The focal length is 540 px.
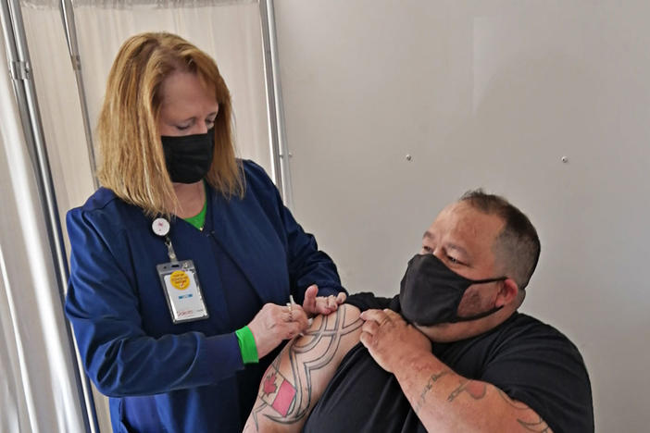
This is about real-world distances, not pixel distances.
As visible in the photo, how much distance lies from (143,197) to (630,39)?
175 centimetres

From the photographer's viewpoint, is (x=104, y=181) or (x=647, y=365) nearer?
(x=104, y=181)

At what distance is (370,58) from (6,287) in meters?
1.72

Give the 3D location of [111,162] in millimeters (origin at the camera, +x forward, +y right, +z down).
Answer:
(1315, -520, -132)

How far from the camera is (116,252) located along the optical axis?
1.25 meters

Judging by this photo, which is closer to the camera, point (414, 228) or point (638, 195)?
point (638, 195)

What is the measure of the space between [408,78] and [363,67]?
0.22 m

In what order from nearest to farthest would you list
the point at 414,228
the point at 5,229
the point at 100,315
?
the point at 100,315
the point at 5,229
the point at 414,228

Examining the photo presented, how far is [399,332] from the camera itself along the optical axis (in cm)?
125

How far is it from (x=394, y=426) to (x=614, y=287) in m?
1.40

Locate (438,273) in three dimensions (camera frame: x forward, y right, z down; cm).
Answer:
(122, 26, 13)

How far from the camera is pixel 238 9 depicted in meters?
2.33

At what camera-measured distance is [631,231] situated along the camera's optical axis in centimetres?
206

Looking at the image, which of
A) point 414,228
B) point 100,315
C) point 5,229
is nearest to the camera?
point 100,315

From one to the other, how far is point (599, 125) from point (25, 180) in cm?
208

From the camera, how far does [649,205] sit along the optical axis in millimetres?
2006

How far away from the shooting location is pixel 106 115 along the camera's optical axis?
1.32 metres

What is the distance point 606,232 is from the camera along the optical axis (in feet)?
6.90

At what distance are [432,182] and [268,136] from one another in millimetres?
790

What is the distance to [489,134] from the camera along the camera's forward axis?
7.39 ft

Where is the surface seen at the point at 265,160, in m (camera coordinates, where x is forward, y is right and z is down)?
(2.54, -0.28, -0.26)

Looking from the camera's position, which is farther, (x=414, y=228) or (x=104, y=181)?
(x=414, y=228)

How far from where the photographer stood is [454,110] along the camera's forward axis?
7.55ft
